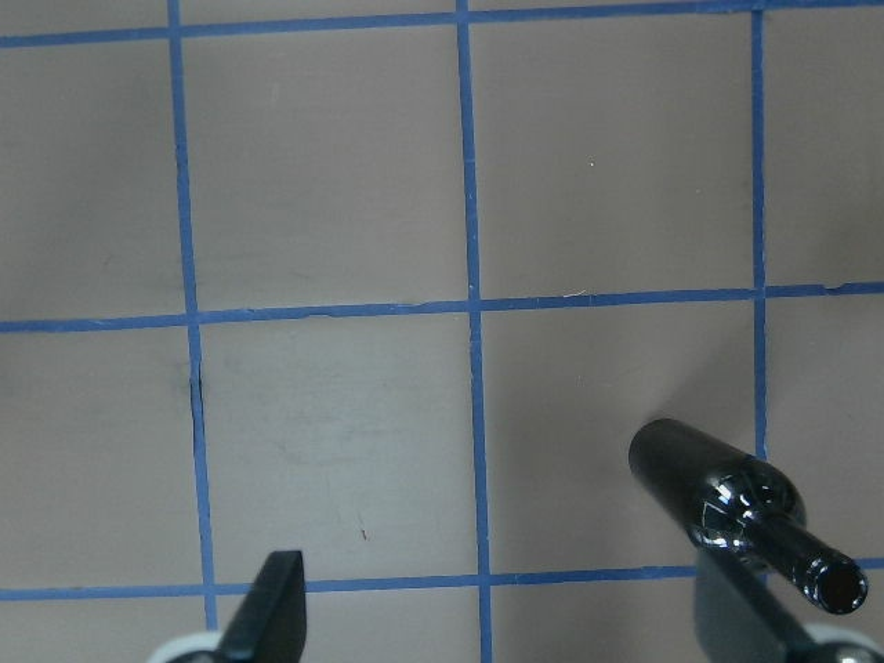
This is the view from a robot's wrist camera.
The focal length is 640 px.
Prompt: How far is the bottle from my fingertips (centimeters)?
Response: 27.2cm.

